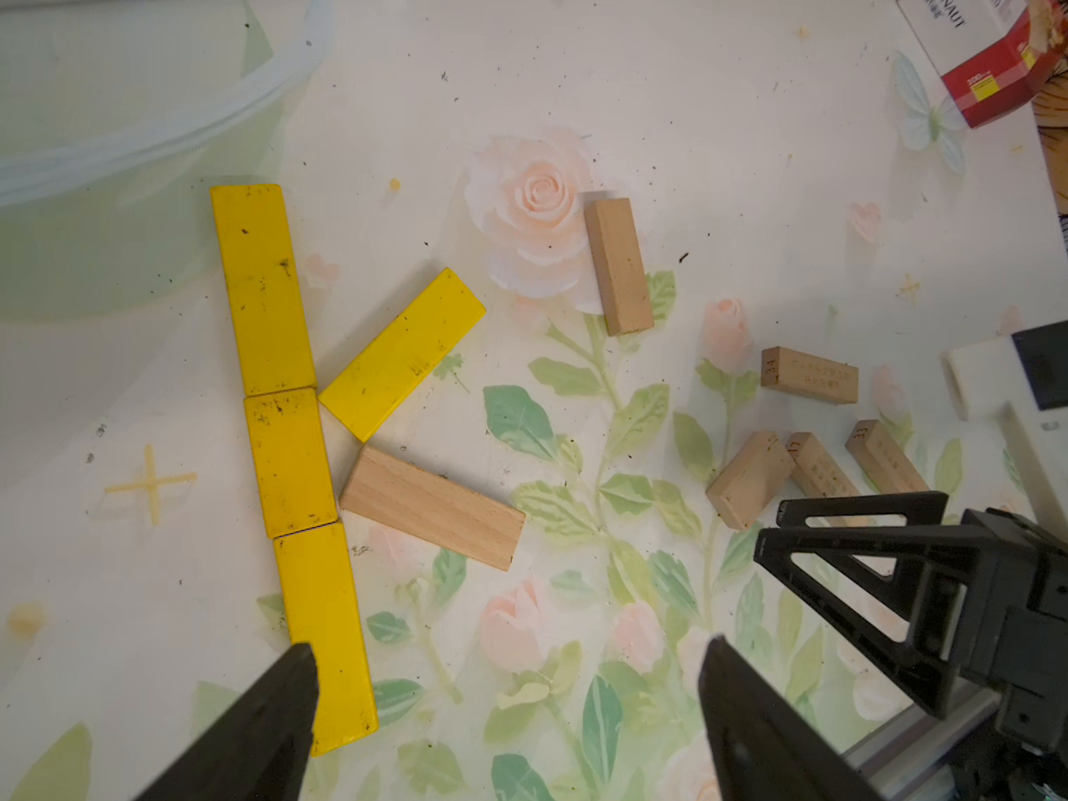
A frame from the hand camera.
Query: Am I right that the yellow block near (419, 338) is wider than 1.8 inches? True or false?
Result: false
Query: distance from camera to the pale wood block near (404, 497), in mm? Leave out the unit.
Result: 227
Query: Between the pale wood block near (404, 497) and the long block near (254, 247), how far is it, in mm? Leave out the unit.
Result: 127
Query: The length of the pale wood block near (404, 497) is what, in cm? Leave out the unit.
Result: 8.8
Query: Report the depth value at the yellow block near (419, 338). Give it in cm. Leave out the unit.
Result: 23.7
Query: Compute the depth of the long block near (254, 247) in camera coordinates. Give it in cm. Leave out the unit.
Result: 21.5
